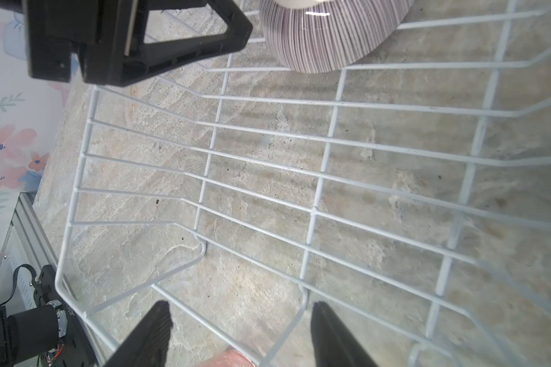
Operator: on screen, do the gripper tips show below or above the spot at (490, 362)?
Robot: In the picture, the gripper tips are above the spot at (490, 362).
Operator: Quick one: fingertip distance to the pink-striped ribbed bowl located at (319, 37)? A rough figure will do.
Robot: The Euclidean distance from the gripper fingertips to the pink-striped ribbed bowl located at (319, 37) is 16 centimetres.
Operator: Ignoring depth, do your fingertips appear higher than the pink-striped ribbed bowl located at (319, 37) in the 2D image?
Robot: No.
